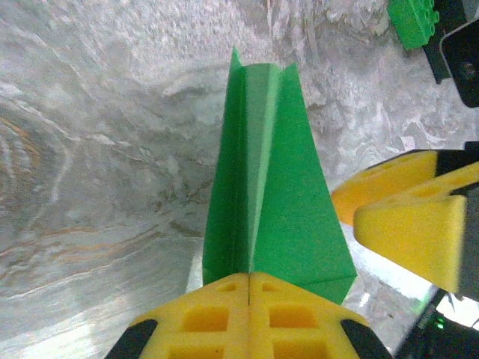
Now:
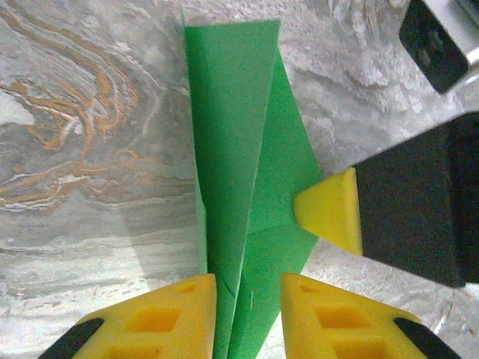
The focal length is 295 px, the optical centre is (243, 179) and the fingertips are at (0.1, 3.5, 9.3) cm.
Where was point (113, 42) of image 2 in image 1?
out of view
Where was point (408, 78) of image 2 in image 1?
[343, 95]
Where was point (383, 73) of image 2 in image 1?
[321, 92]
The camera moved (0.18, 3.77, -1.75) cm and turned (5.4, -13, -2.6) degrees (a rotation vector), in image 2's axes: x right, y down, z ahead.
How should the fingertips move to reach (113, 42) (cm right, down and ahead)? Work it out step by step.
Match in image 1: out of view, so can't triangulate
Depth: about 13.3 cm
Right of the camera = (x - centre x) * depth / focal length = (113 - 243) * 13.3 / 295 = -5.9 cm
Down from the camera = (y - centre y) * depth / focal length = (42 - 179) * 13.3 / 295 = -6.2 cm
From the fingertips = (right, down, depth) - fingertips = (-5.9, -6.2, 13.3) - (0.1, 3.5, 9.3) = (-6.0, -9.7, 4.0) cm
Between the fingers? no
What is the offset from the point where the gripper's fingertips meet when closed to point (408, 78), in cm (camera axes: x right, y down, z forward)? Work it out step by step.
Match in image 1: (343, 95)
Lens distortion: small
Corrected for the turn = (343, 95) rotated by (-5.4, 13, 2.6) degrees = (426, 123)
Disparity in y = 123 - 78 = 45 px
Pixels from centre = 123 - 179 = -56 px
Depth = (focal length * move down - pixels from centre * move ahead) / disparity = (295 * 3.77 - (-56) * (-1.75)) / 45 = (1112.15 - 98) / 45 = 1014.15 / 45 = 22.5 cm
Right of the camera: about 12.8 cm
Down from the camera: about -7.8 cm
From the fingertips = (right, down, depth) - fingertips = (12.8, -7.8, 22.5) - (0.1, 3.5, 9.3) = (12.7, -11.3, 13.2) cm
Between the fingers? no
